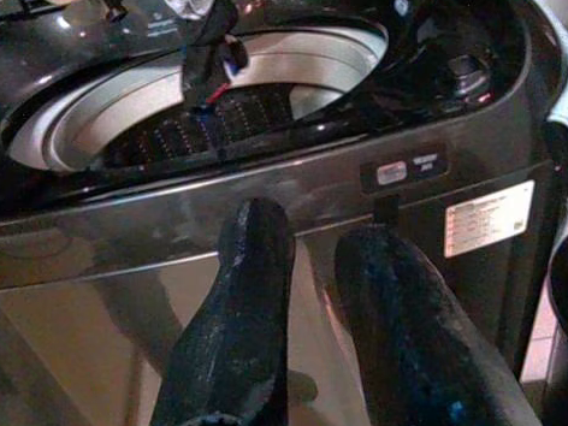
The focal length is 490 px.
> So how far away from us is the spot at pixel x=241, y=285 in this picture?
2.9 inches
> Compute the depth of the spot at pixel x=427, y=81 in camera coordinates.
12.7 inches
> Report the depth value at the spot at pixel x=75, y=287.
13.9 inches
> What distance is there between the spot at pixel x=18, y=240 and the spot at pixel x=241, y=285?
12.1 inches
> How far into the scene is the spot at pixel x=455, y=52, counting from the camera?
13.0 inches
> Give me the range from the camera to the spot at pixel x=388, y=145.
12.0 inches
